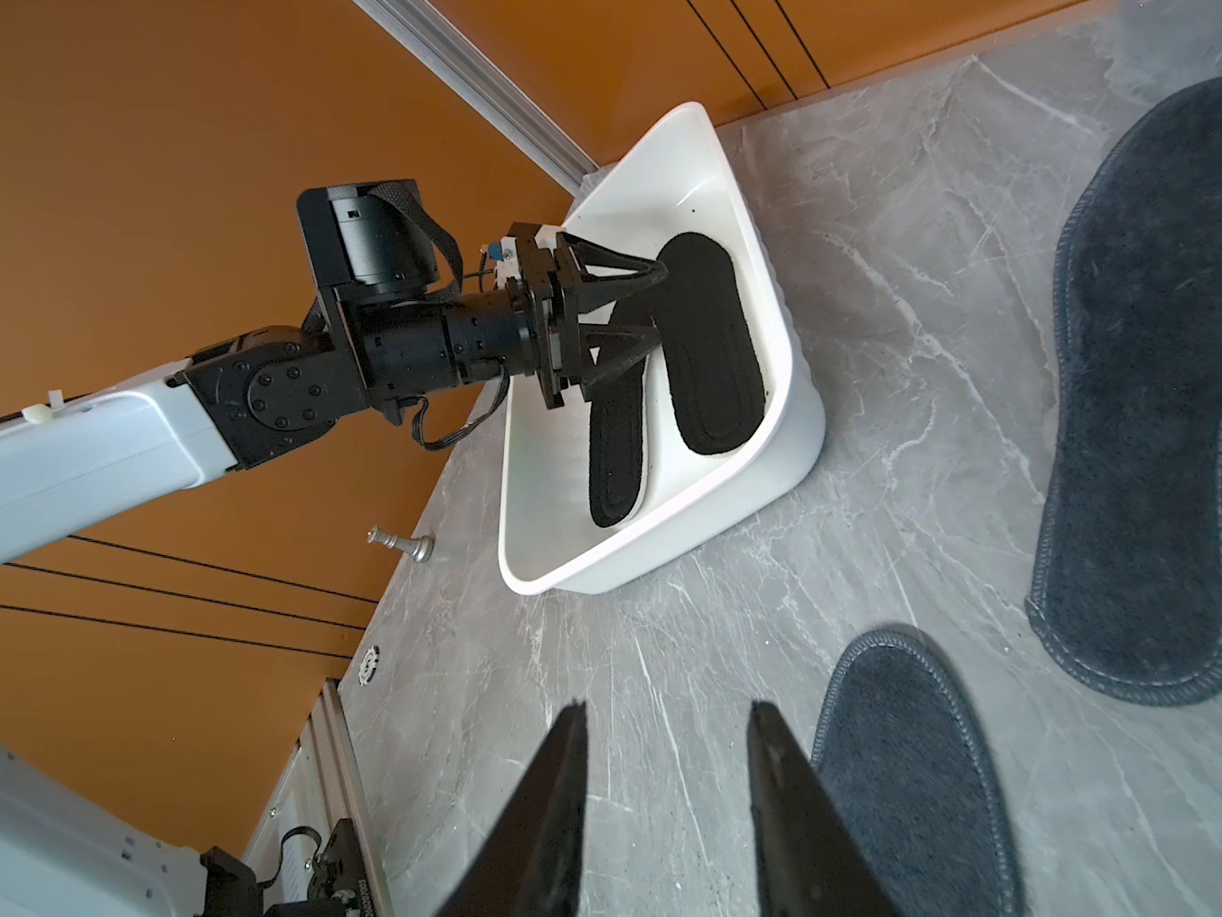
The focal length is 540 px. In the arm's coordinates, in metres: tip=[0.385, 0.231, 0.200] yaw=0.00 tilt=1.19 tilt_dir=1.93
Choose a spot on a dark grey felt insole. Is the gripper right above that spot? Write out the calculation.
Dark grey felt insole: pixel (1197, 225)
Spot straight below the gripper: (984, 781)
Gap right in the picture ≈ 0.146 m
Gap up in the picture ≈ 0.190 m
Picture right, in the arm's axes = (cos(yaw), sin(yaw)) = (cos(0.00), sin(0.00)) = (1.000, 0.000)
Picture up, in the arm's axes = (-sin(yaw), cos(yaw)) = (0.000, 1.000)
Move = gap right * picture right + gap up * picture up = 0.146 * (1.000, 0.000) + 0.190 * (0.000, 1.000) = (0.146, 0.190) m
New position = tip + move = (0.385, 0.231) + (0.146, 0.190) = (0.531, 0.421) m
Distance to move = sqrt(0.146^2 + 0.190^2) = 0.240 m
Lined up (within 0.02 m)? 0.240 >= 0.02, so no
